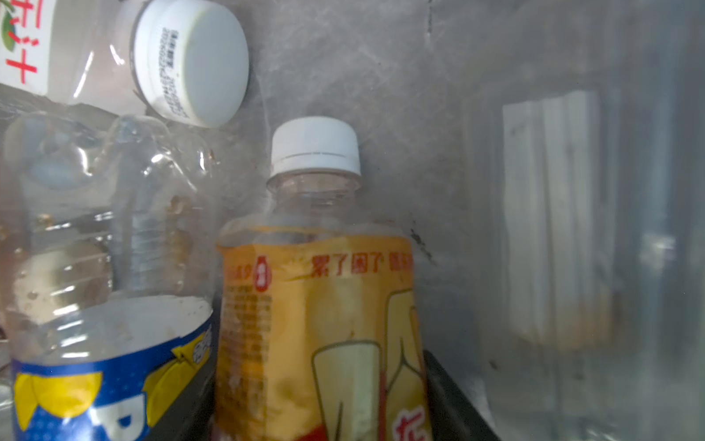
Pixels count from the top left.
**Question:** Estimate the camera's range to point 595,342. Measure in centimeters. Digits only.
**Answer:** 11.0

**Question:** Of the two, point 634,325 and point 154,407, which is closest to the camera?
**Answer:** point 154,407

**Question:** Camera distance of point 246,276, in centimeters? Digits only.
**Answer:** 7.0

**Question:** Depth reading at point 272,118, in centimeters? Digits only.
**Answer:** 12.0

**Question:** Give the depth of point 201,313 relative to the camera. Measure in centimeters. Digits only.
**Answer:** 10.2

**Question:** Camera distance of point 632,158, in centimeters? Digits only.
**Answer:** 10.5

